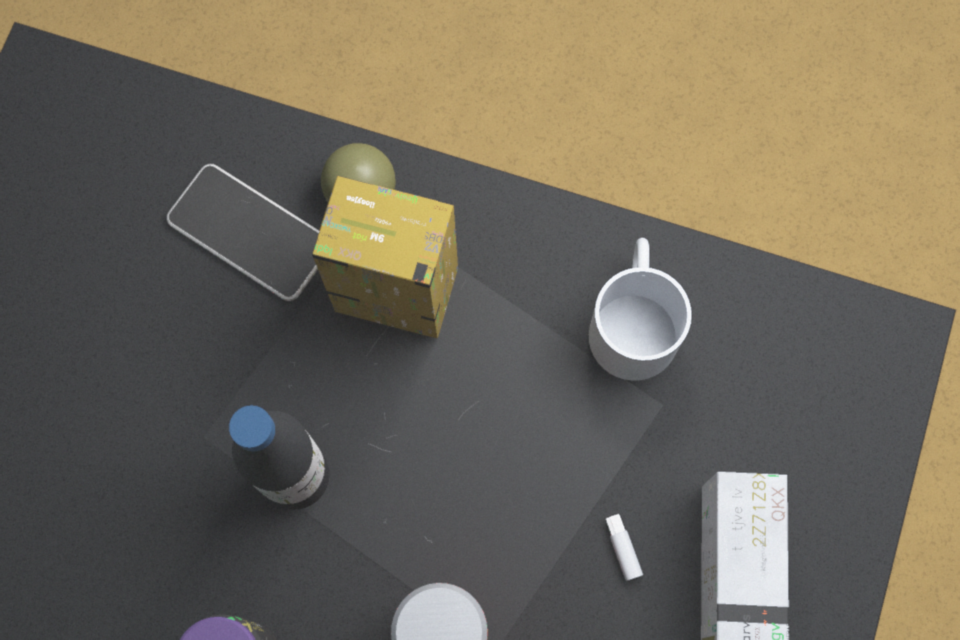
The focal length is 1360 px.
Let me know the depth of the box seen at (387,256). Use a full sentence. From the viewpoint of this photo, the box seen at (387,256) is 1061 mm away.
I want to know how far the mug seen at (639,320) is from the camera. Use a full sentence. The depth of the mug seen at (639,320) is 1217 mm.
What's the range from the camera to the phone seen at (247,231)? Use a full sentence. Along the camera's viewing axis, the phone seen at (247,231) is 1237 mm out.
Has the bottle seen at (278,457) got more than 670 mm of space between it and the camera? yes
